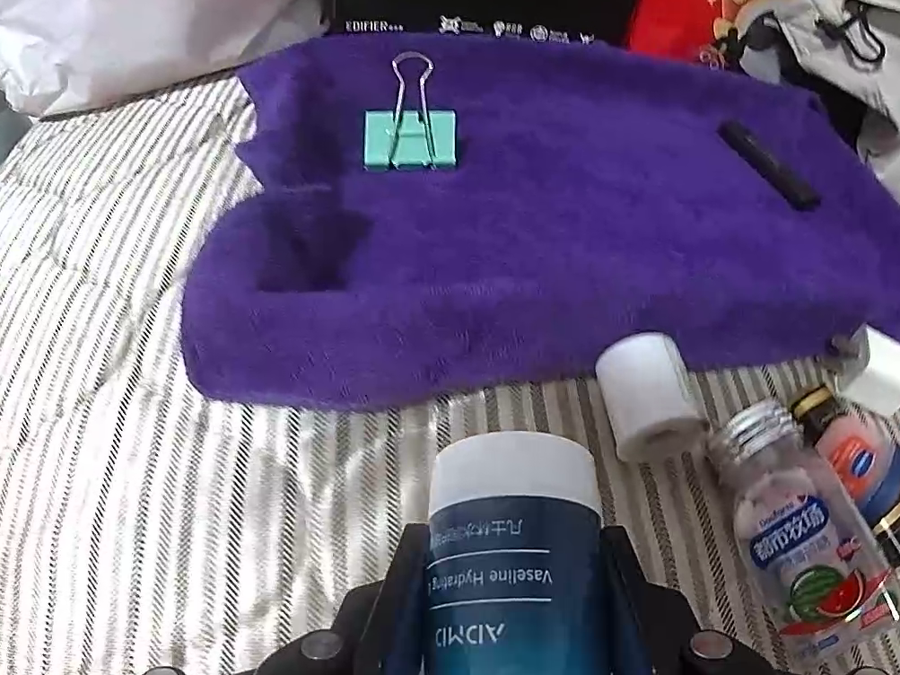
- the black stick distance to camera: 28.2cm.
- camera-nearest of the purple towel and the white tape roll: The white tape roll.
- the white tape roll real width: 2.6cm.
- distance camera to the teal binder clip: 22.5cm.
